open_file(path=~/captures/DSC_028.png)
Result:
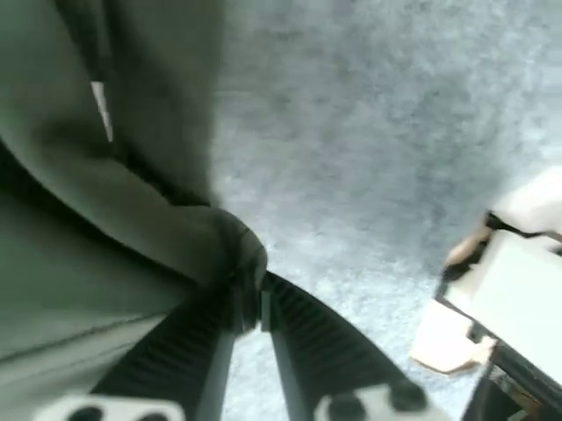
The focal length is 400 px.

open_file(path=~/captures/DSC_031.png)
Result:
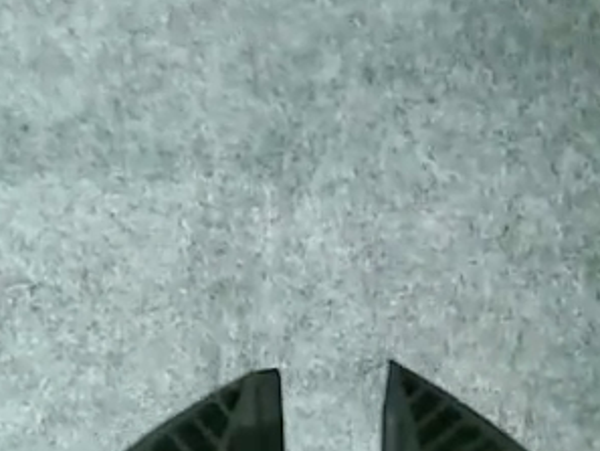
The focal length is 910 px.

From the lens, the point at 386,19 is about 9 inches away.
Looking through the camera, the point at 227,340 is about 10 inches away.
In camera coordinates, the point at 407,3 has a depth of 9 inches.
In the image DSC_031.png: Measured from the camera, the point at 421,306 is 10 inches away.
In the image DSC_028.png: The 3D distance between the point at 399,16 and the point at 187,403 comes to 5 inches.
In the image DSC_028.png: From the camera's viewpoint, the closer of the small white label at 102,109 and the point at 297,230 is the small white label at 102,109.
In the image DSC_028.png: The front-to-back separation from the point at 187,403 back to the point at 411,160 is 3 inches.
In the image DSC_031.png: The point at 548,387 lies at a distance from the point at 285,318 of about 3 inches.
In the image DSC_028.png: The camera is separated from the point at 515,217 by 8 inches.
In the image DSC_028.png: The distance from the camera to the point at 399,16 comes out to 5 inches.
